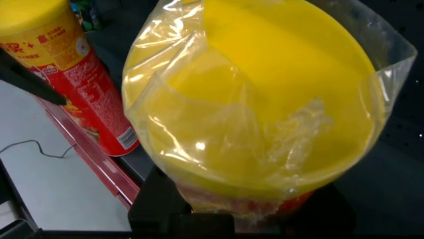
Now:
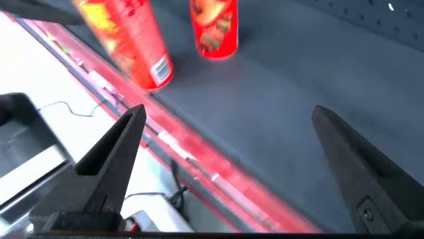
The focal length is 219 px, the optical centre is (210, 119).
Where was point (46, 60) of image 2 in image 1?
[23, 96]
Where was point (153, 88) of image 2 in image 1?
[118, 155]
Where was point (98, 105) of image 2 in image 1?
[72, 146]
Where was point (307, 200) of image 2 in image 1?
out of view
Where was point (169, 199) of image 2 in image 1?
out of view
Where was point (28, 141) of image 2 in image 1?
out of view
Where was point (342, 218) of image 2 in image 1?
out of view
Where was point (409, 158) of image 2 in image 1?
out of view
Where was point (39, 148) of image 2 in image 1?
out of view
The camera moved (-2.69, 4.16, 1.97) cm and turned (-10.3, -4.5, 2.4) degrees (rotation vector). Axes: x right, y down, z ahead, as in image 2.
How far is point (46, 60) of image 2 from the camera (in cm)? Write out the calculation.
Match in image 1: (23, 96)
Lens distortion: small
With the camera's turn undone = (23, 96) rotated by (10.3, 4.5, -2.4) degrees = (44, 65)
Disparity in y = 65 − 60 = 5 px, too small to triangulate
Estimated depth ≈ 157.7 cm
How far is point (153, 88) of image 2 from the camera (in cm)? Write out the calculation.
Match in image 1: (118, 155)
Lens distortion: small
With the camera's turn undone = (118, 155) rotated by (10.3, 4.5, -2.4) degrees = (139, 118)
Disparity in y = 118 − 88 = 30 px
Pixels from centre = 118 − 119 = -1 px
Depth = (focal length × move down − pixels from centre × move ahead) ÷ disparity = (219 × 4.16 − (-1) × 1.97) ÷ 30 = (911.04 − (-1.97)) ÷ 30 = 913.01 ÷ 30 = 30.4 cm
